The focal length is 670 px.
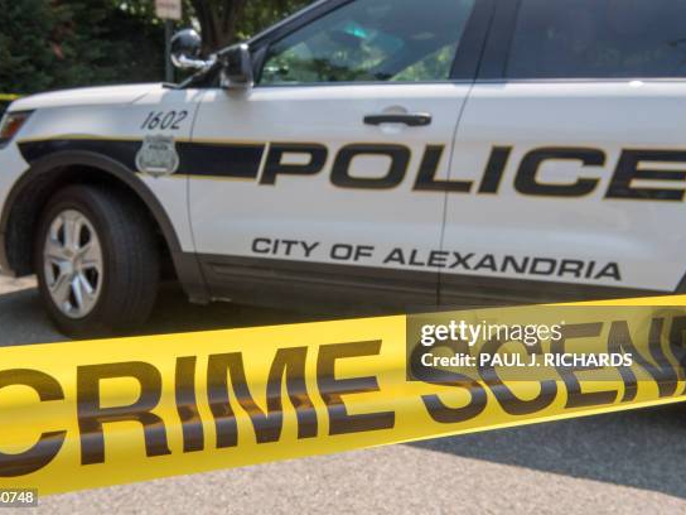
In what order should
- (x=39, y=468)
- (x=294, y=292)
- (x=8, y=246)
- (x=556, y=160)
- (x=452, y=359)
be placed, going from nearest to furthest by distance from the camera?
(x=39, y=468) < (x=452, y=359) < (x=556, y=160) < (x=294, y=292) < (x=8, y=246)

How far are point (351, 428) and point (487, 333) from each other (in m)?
0.64

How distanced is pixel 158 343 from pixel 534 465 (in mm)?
1417

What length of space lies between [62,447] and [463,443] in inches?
59.3

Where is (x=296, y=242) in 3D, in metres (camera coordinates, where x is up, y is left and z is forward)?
(0.06, 0.19, 2.81)

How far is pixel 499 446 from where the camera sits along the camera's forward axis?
242 centimetres

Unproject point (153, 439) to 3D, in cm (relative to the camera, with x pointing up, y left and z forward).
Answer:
(-38, 39, 140)

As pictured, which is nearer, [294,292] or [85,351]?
[85,351]

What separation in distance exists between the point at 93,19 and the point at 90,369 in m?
10.1

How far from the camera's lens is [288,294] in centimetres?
293

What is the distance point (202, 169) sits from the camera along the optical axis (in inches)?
116

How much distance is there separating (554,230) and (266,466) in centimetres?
131

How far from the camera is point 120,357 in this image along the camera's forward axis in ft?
4.66

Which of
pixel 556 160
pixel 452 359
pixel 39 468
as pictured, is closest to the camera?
pixel 39 468

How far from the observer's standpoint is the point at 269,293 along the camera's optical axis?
2970mm

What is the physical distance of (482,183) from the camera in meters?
2.51

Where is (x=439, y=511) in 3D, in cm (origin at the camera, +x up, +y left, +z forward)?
(-75, -28, 200)

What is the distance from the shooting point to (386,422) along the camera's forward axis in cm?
160

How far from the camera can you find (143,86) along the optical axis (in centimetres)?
323

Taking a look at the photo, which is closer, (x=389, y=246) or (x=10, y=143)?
(x=389, y=246)

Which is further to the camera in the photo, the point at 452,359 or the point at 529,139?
the point at 529,139

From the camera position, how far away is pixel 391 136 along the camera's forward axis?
8.55ft

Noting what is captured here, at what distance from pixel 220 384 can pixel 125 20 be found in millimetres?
11090
